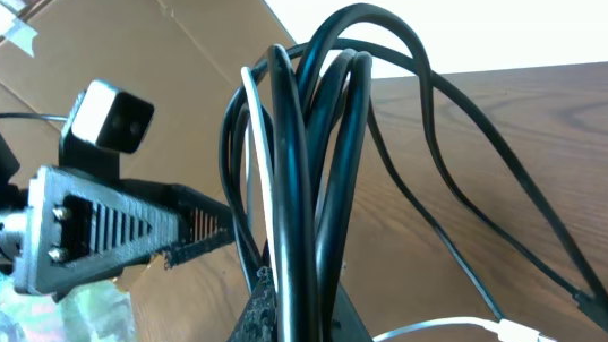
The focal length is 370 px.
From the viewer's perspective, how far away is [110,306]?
3.093 feet

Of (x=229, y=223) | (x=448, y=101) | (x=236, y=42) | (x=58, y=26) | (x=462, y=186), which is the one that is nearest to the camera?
(x=229, y=223)

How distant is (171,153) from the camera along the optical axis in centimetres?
94.6

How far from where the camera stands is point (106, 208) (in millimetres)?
189

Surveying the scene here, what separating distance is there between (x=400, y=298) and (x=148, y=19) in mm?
827

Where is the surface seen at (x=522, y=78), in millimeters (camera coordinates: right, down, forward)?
(340, -144, 579)

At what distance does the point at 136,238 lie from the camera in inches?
7.35

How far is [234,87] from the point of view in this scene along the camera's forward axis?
993mm

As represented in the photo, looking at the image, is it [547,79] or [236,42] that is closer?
[547,79]

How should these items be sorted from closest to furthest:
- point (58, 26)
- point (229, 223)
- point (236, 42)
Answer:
1. point (229, 223)
2. point (58, 26)
3. point (236, 42)

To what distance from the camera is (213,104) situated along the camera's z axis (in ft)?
3.198

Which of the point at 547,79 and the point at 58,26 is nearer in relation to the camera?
the point at 547,79

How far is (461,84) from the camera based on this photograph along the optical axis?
0.668 metres

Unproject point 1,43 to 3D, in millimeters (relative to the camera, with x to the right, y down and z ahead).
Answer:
(-639, -269, 745)

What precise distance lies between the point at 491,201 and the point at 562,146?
10.4 cm

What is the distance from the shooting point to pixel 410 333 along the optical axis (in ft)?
1.317

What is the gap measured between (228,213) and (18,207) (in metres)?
0.143

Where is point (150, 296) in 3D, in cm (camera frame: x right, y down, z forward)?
(-35.9, 29.2, 84.0)

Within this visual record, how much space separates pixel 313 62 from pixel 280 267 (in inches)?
2.09

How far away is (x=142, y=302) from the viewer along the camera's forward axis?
33.15 inches

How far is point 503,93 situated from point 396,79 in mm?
286

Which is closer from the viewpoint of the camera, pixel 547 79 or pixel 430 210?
pixel 430 210

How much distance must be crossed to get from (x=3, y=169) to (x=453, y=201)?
1.564ft
